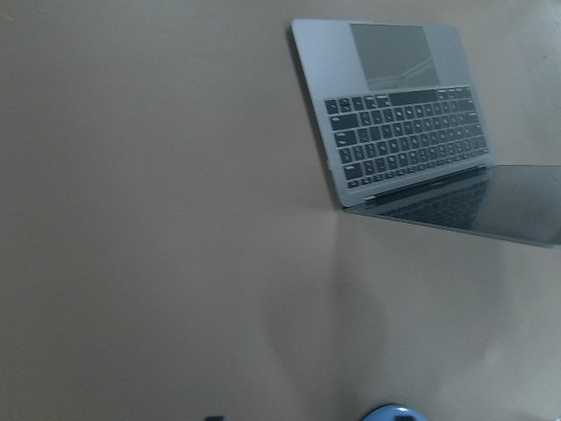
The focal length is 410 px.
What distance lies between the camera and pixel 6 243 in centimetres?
28.0

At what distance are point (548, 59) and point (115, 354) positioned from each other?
858 mm

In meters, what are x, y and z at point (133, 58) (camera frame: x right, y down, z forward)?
(-0.126, -0.132, 0.348)

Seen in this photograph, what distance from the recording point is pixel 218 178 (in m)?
0.370

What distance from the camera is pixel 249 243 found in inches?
14.75

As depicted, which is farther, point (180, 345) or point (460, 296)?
point (460, 296)

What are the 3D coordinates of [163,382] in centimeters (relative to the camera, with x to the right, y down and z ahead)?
(-9.1, 13.2, 31.7)

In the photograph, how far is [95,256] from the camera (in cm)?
30.8

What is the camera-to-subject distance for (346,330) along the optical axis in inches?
16.33

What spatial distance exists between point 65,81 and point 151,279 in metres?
0.169

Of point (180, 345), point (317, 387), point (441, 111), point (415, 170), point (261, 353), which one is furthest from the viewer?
point (441, 111)

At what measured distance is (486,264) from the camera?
1.810ft

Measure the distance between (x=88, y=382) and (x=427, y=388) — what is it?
0.353 metres

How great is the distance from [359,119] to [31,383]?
38.6 centimetres

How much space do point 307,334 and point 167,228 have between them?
0.166 meters

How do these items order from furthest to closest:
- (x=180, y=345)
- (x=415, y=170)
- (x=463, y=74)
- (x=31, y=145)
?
1. (x=463, y=74)
2. (x=415, y=170)
3. (x=180, y=345)
4. (x=31, y=145)

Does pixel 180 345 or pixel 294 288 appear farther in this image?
pixel 294 288

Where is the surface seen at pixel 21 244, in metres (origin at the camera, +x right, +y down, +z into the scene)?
(-0.181, 0.022, 0.284)

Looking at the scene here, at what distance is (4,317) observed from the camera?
10.72 inches

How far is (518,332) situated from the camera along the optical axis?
56.3cm

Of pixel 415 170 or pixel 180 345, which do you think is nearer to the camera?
pixel 180 345

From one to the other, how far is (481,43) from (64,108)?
0.613 meters

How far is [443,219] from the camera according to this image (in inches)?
13.91
